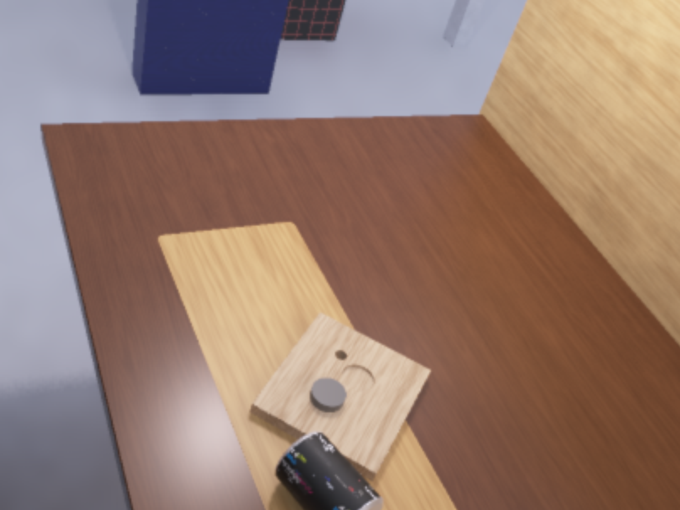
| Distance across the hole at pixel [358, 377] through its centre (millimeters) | 45 |
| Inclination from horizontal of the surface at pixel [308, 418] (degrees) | 0 |
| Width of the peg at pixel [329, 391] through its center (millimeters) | 45 |
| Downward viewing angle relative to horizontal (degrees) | 40 |
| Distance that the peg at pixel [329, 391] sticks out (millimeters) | 13 |
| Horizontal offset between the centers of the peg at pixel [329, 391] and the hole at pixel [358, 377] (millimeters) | 60 |
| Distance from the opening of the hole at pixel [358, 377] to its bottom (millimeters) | 6 |
